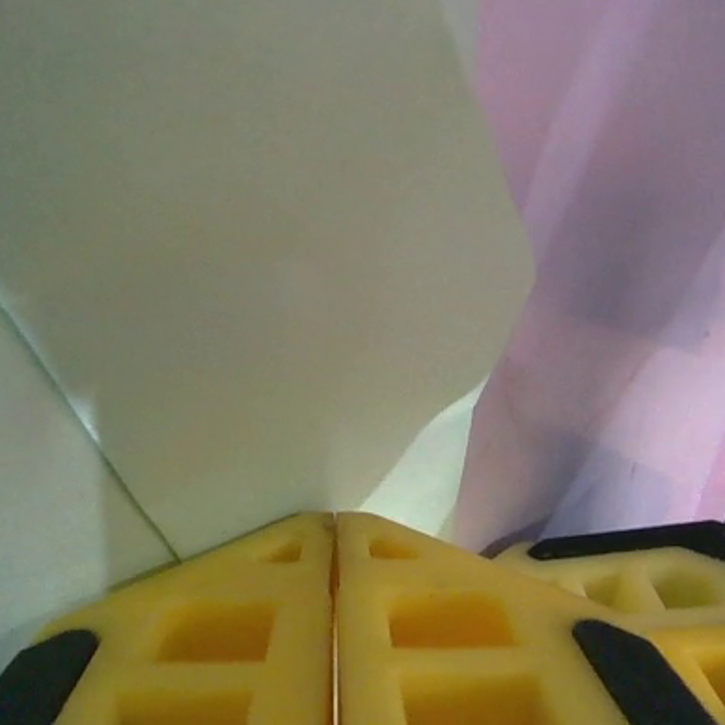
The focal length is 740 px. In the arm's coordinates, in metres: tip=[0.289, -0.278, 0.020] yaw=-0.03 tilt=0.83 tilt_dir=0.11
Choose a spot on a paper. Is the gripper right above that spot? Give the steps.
Paper: pixel (170, 45)
Spot straight below the gripper: (315, 536)
Error right in the image ≈ -0.017 m
Error up in the image ≈ 0.063 m
Image right, in the arm's axes = (cos(yaw), sin(yaw)) = (cos(-0.03), sin(-0.03)) = (1.000, -0.030)
Image up, in the arm's axes = (-sin(yaw), cos(yaw)) = (0.030, 1.000)
Move = error right × image right + error up × image up = -0.017 × (1.000, -0.030) + 0.063 × (0.030, 1.000) = (-0.015, 0.064) m
Goal = tip + move = (0.289, -0.278) + (-0.015, 0.064) = (0.274, -0.214) m
Distance to move = √((-0.015)² + 0.064²) = 0.066 m
Lined up (within 0.02 m)? 0.066 ≥ 0.02, so no
